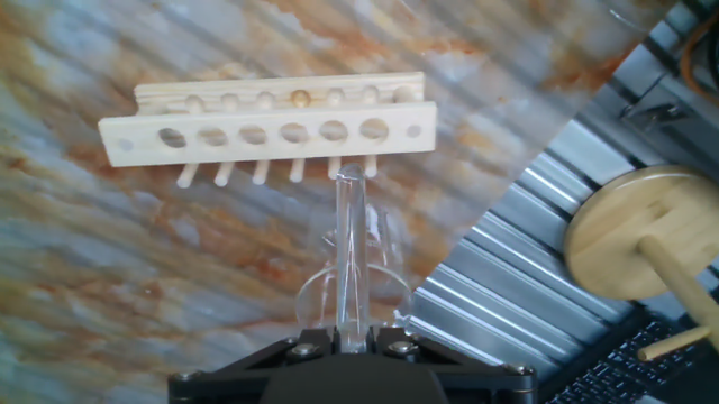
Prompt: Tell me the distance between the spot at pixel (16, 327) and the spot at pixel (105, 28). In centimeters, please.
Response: about 38 cm

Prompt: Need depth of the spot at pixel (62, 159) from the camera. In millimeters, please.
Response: about 460 mm

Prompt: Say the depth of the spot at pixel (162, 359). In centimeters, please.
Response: about 61 cm

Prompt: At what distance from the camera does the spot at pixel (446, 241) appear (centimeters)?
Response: about 52 cm

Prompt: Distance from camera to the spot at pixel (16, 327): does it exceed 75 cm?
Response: no

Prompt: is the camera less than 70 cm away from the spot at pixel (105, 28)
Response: yes

